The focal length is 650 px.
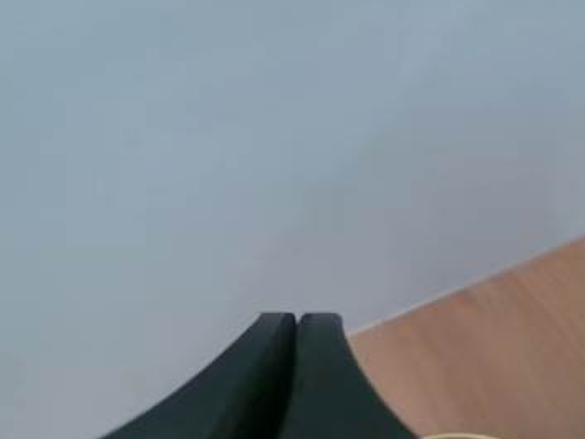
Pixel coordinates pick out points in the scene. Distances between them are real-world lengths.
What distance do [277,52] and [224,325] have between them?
9.03 inches

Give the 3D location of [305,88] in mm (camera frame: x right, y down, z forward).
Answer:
(9, -81, 395)

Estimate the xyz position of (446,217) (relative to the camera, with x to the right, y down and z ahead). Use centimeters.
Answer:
(12.2, -0.1, 50.1)

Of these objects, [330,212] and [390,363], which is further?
[390,363]

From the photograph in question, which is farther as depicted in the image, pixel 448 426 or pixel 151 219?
pixel 448 426

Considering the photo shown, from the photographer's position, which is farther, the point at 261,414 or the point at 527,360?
the point at 527,360

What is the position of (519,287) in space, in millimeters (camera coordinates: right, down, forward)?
(197, 59, 545)

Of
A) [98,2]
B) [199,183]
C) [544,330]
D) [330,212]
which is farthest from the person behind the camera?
[544,330]

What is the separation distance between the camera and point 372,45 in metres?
0.388

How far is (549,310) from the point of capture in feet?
1.710

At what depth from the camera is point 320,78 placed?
1.291 feet

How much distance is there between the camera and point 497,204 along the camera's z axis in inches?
19.99

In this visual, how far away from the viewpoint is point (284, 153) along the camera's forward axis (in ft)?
1.385

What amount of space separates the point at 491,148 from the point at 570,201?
0.115 meters

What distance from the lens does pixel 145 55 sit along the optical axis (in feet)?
1.173

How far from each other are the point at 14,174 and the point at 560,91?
36.6cm

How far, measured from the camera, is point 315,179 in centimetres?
44.3

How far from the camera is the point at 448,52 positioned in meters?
0.405

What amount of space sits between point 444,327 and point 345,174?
0.587 ft

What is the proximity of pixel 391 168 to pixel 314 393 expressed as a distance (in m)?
0.376

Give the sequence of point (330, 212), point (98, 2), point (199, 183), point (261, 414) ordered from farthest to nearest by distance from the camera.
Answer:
point (330, 212) → point (199, 183) → point (98, 2) → point (261, 414)

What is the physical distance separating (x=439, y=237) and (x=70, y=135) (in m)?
0.285

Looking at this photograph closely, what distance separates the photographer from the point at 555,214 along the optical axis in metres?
0.535
